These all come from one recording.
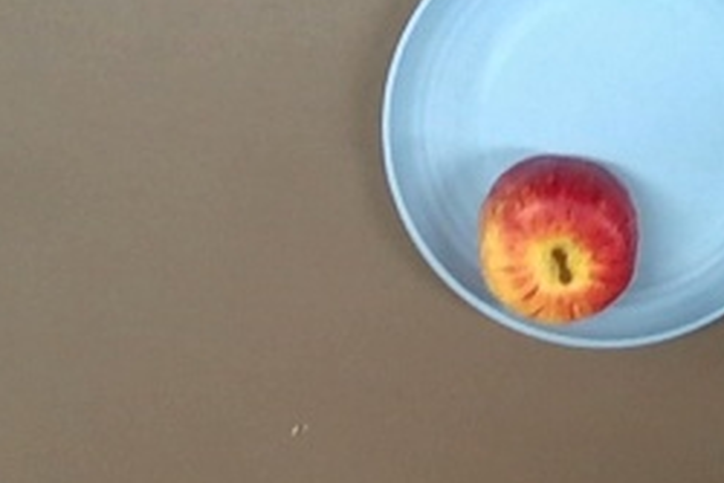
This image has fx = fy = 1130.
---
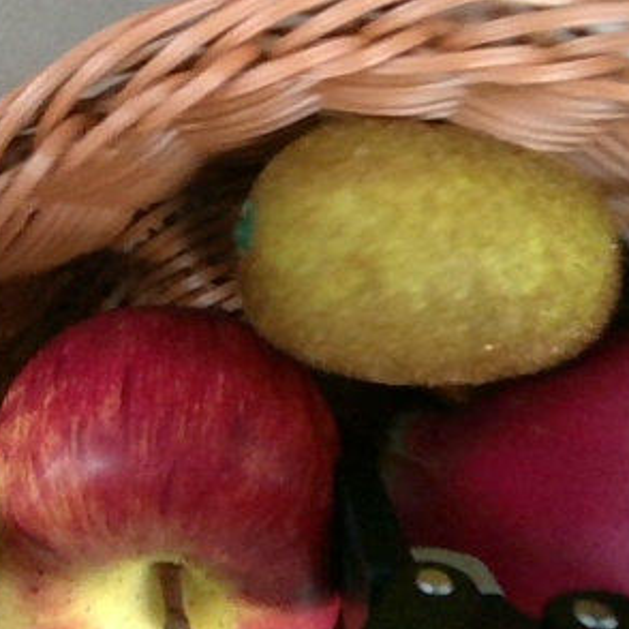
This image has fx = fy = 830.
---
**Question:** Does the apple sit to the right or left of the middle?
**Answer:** left

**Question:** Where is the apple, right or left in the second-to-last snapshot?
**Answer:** right

